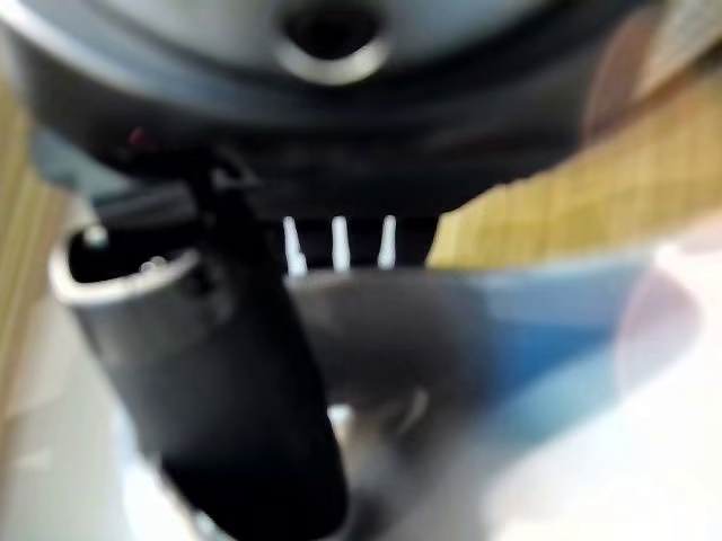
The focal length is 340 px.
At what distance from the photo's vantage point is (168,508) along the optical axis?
0.201 ft

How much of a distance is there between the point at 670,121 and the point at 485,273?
4.34 inches

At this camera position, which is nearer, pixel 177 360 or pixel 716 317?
pixel 177 360

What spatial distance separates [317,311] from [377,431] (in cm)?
4.1

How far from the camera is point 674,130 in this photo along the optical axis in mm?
144

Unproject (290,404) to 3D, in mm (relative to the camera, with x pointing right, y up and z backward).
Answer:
(-13, -23, -65)

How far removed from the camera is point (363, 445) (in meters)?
0.10

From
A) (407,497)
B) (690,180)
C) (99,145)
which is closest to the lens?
(99,145)

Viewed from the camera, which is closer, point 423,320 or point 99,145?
point 99,145

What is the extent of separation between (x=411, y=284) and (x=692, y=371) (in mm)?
102

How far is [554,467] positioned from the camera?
0.348 feet

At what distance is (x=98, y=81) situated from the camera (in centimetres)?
3.9

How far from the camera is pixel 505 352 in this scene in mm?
115

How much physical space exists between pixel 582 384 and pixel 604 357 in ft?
0.05

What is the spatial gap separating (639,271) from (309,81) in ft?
0.51

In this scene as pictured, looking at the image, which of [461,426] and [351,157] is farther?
[461,426]

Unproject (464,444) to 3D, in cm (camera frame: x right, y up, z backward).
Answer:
(3.2, -5.0, -10.5)

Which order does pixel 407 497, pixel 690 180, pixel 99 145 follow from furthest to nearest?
1. pixel 690 180
2. pixel 407 497
3. pixel 99 145

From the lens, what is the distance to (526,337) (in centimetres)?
11.8

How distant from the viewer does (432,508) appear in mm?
96

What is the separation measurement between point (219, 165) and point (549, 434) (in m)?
0.12

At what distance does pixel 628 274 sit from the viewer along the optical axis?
13.8cm

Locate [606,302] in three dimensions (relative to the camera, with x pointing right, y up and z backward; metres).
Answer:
(0.095, -0.008, -0.131)
